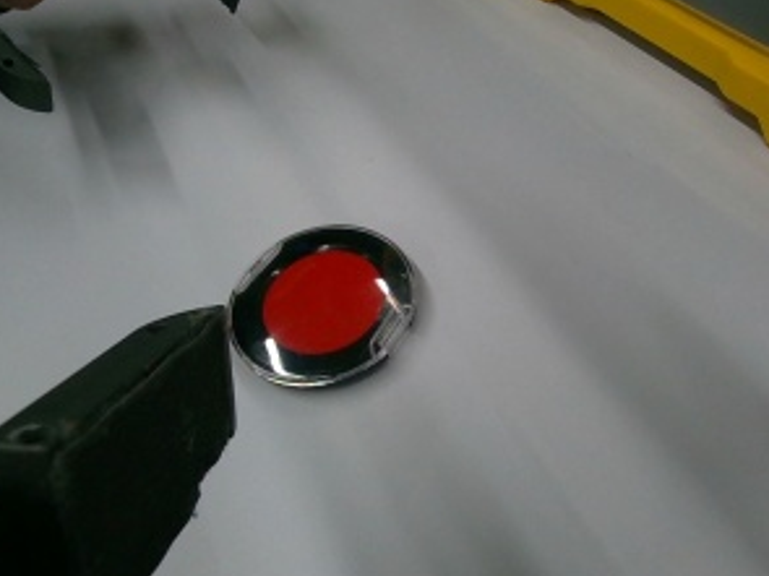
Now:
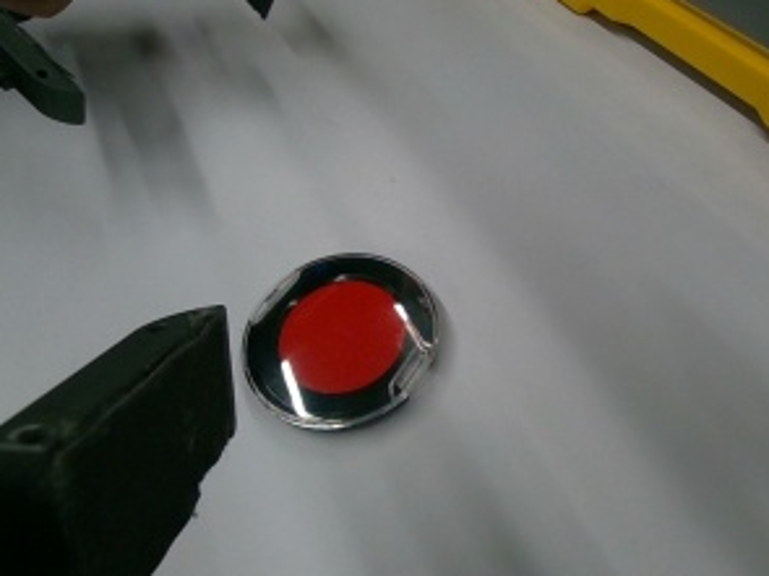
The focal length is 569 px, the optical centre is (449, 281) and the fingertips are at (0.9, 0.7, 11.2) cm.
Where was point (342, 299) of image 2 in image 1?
[324, 267]
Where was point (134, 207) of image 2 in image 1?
[109, 190]
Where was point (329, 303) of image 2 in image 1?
[312, 272]
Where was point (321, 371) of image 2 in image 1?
[304, 334]
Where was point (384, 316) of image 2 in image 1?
[365, 283]
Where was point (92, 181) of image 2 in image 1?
[67, 166]
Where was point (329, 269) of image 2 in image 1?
[312, 240]
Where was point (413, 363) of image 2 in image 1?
[391, 323]
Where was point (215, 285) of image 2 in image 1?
[196, 262]
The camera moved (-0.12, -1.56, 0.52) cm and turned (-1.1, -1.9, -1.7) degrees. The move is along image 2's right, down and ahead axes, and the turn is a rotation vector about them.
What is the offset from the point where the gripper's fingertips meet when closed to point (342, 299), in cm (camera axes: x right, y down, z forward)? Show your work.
Same point in image 1: (324, 267)
Lens distortion: small
Corrected for the turn = (324, 267) rotated by (1.1, 1.9, 1.7) degrees = (344, 253)
Shift in y = 253 - 299 = -46 px
Pixels from centre = 253 - 281 = -28 px
Depth = (focal length × move down - pixels from centre × move ahead) / shift = (569 × (-1.56) - (-28) × 0.52) / (-46) = (-887.64 - (-14.56)) / (-46) = -873.08 / (-46) = 19.0 cm
Right of the camera = (x - centre x) × depth / focal length = (342 - 449) × 19.0 / 569 = -3.6 cm
Down from the camera = (y - centre y) × depth / focal length = (299 - 281) × 19.0 / 569 = 0.6 cm
Offset = (right, down, depth) - fingertips = (-3.6, 0.6, 19.0) - (0.9, 0.7, 11.2) = (-4.5, -0.1, 7.8) cm
Between the fingers? no
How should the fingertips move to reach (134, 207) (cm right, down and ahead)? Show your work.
Same point in image 1: (109, 190)
Lens distortion: small
Corrected for the turn = (109, 190) rotated by (1.1, 1.9, 1.7) degrees = (136, 171)
Shift in y = 171 - 207 = -36 px
Pixels from centre = 171 - 281 = -110 px
Depth = (focal length × move down - pixels from centre × move ahead) / shift = (569 × (-1.56) - (-110) × 0.52) / (-36) = (-887.64 - (-57.2)) / (-36) = -830.44 / (-36) = 23.1 cm
Right of the camera = (x - centre x) × depth / focal length = (134 - 449) × 23.1 / 569 = -12.8 cm
Down from the camera = (y - centre y) × depth / focal length = (207 - 281) × 23.1 / 569 = -3.0 cm
Offset = (right, down, depth) - fingertips = (-12.8, -3.0, 23.1) - (0.9, 0.7, 11.2) = (-13.7, -3.7, 11.9) cm
Between the fingers? no
